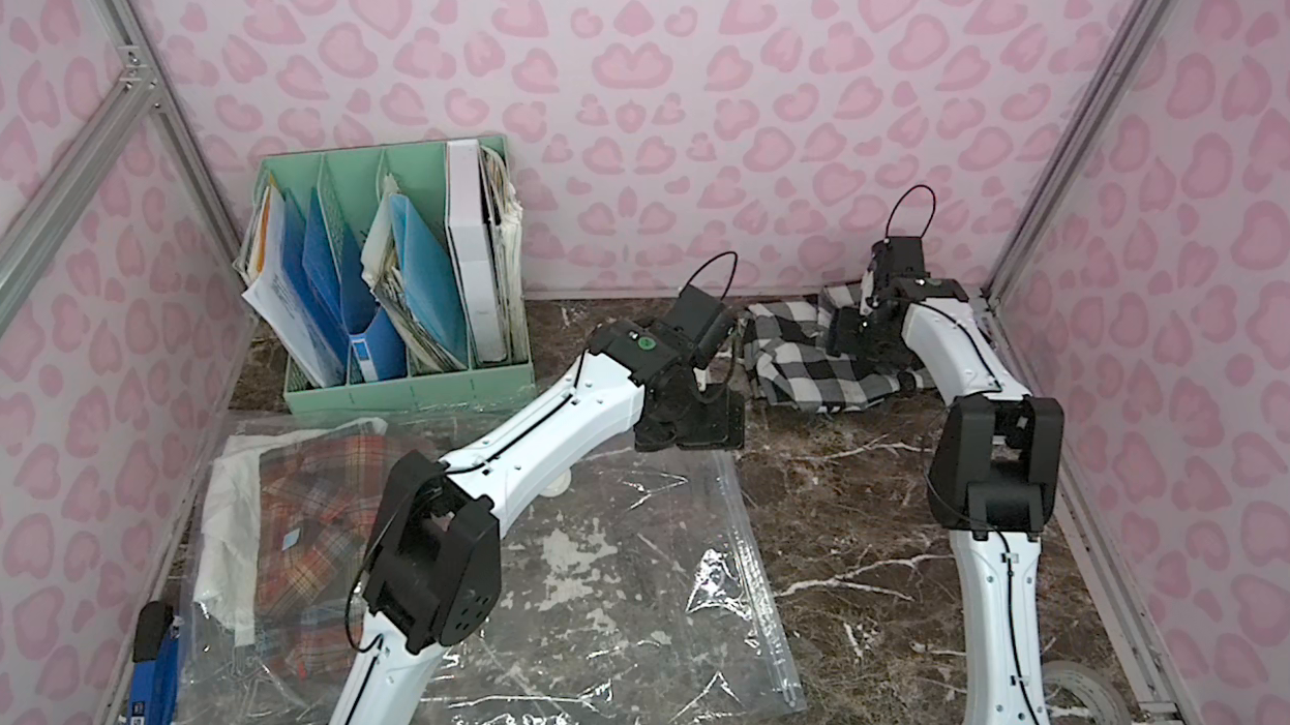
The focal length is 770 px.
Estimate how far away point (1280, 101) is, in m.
0.772
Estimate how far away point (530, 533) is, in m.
0.973
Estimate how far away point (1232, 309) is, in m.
0.834
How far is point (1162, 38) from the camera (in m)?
0.917
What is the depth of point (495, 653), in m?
0.878
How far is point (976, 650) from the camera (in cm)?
69.9
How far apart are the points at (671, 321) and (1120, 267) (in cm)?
67.6
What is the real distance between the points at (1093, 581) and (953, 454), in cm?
42.5
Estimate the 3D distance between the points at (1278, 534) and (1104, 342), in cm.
32.4
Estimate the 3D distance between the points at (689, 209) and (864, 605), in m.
0.595
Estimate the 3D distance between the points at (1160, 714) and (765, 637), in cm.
44.3
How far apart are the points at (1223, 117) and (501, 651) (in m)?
0.989
